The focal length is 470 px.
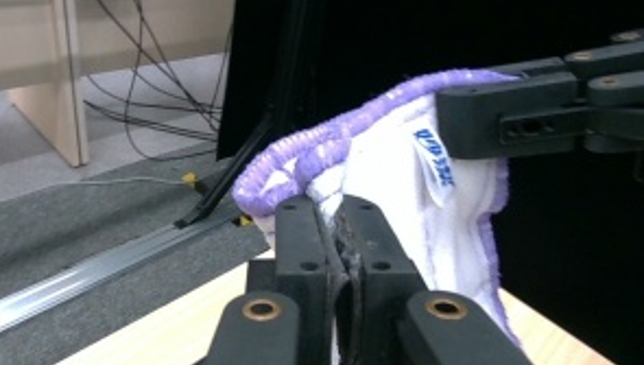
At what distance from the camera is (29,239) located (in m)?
1.245

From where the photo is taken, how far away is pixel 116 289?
1.187 metres

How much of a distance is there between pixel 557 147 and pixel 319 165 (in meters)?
0.079

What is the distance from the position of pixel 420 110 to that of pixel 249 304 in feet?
0.348

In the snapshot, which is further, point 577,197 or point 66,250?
point 66,250

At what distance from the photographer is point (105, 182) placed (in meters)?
1.511

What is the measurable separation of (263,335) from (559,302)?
111.5 centimetres

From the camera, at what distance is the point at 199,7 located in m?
1.529

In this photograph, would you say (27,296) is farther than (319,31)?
No

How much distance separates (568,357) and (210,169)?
1375mm

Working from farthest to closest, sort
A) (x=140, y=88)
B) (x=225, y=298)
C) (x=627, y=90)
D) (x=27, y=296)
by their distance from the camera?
(x=140, y=88) > (x=27, y=296) > (x=225, y=298) > (x=627, y=90)

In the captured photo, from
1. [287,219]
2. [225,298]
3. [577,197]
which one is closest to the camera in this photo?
[287,219]

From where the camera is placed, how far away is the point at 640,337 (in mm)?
946

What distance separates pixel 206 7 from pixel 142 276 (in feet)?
2.922

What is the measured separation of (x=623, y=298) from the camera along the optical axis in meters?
0.944

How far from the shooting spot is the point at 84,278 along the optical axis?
46.04 inches

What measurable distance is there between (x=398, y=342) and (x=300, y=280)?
0.058 feet

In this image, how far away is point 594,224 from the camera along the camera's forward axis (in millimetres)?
938

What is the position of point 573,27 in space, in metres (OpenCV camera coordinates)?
(0.457, -0.283, 0.910)

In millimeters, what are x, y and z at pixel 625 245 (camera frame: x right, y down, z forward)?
(559, 118, 915)

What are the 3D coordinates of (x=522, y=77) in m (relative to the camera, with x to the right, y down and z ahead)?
(0.064, -0.033, 0.158)

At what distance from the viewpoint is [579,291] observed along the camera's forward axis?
0.994 metres

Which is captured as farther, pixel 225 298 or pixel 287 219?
pixel 225 298
